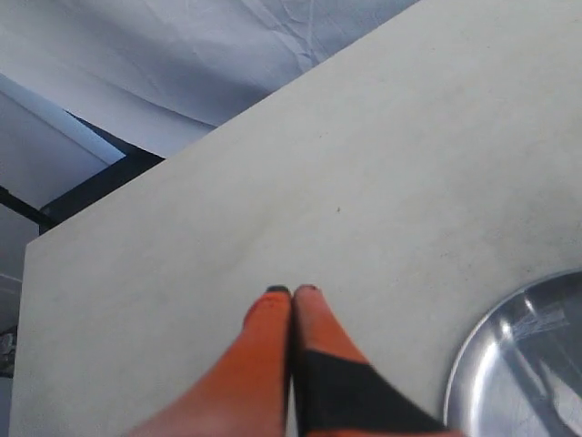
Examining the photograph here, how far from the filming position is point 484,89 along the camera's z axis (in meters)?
0.498

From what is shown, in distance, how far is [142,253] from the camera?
2.022ft

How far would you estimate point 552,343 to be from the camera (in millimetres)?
360

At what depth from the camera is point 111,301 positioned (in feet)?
1.966

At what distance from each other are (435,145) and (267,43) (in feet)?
1.217

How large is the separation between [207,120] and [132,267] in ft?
1.208

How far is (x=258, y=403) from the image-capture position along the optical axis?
0.066 meters

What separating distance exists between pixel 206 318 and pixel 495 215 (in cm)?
33.0

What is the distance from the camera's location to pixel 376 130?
21.19 inches

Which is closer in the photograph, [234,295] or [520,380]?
[520,380]

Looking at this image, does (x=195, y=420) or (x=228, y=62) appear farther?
(x=228, y=62)

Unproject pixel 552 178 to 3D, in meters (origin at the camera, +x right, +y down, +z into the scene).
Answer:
(0.245, -0.018, 0.422)

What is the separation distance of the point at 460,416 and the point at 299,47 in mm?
603

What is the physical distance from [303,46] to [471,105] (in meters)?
0.357

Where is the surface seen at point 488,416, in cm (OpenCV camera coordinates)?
(15.4, 17.0, 35.1)

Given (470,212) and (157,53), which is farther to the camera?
(157,53)

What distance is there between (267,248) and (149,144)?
0.399 m

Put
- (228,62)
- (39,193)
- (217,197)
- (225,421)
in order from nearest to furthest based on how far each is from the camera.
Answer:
(225,421) → (217,197) → (228,62) → (39,193)

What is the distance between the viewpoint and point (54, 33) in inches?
26.03

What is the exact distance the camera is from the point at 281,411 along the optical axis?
0.216 ft

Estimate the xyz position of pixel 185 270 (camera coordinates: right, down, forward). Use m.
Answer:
(-0.133, 0.092, 0.568)

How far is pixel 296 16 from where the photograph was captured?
720mm

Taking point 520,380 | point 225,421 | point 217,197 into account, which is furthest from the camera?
point 217,197
